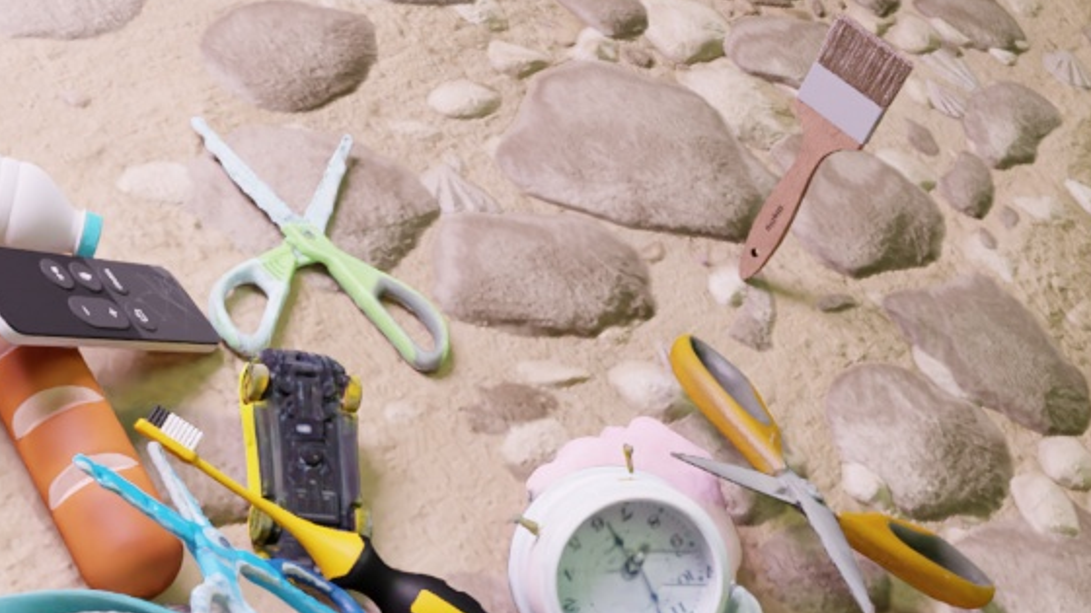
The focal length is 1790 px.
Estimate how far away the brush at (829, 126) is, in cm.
89.6
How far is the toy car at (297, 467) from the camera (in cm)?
71.6
